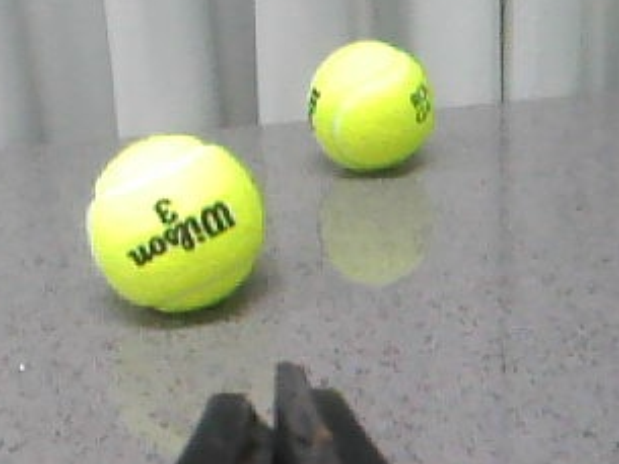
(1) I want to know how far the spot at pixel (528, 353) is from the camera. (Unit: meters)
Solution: 0.335
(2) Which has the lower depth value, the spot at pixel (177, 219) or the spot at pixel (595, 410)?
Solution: spot at pixel (595, 410)
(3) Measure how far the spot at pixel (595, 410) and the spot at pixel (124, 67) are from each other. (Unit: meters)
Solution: 0.420
